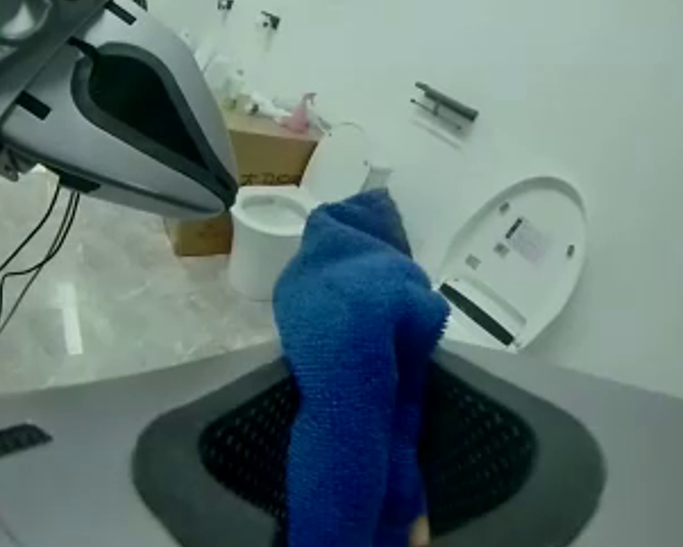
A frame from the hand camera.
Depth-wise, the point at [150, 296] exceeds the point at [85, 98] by 1.26 m.
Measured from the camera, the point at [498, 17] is 1.03 m away.
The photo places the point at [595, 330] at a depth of 1.05 m.
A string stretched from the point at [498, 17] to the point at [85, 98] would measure 1.51 m.
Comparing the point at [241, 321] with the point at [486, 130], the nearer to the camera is the point at [486, 130].
